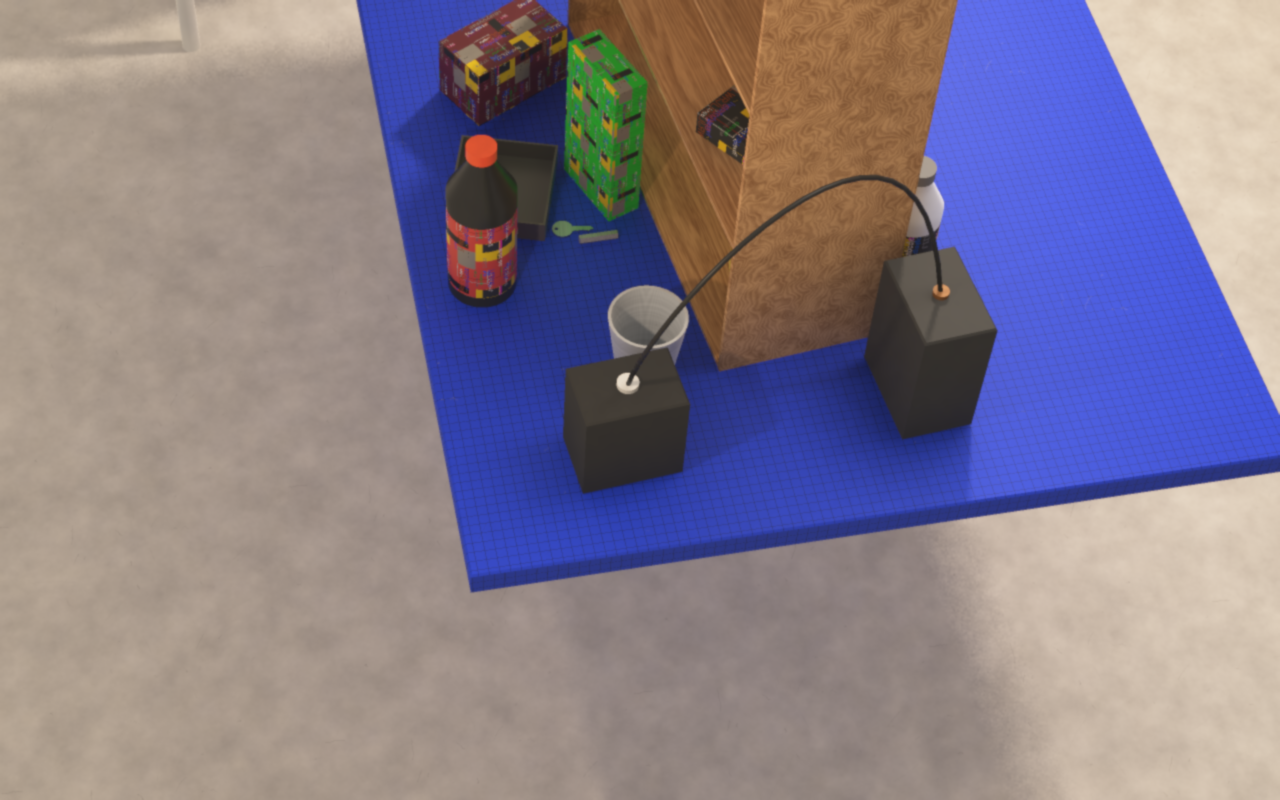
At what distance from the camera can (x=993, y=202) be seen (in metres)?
2.396

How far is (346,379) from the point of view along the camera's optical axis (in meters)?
3.207

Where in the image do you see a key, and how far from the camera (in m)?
(567, 229), 2.338 m

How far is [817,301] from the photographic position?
2199mm

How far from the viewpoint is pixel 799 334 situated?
2.233 meters

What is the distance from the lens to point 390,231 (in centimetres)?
337.9

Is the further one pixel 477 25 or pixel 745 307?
pixel 477 25

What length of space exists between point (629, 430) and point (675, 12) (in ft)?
1.537

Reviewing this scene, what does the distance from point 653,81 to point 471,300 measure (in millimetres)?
371

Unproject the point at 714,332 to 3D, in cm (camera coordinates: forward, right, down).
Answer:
(226.2, 7.5, -6.8)

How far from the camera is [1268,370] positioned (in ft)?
10.838

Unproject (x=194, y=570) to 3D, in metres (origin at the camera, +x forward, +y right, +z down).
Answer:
(3.002, -0.592, 0.226)

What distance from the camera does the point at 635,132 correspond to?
2265mm

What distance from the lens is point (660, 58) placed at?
88.25 inches

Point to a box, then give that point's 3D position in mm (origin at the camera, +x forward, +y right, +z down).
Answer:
[502,59], at (2382, -145, -359)

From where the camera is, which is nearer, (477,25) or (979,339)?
(979,339)

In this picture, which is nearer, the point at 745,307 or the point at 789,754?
the point at 745,307

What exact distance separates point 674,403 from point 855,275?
243 millimetres

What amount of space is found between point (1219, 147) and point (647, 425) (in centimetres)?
179.8
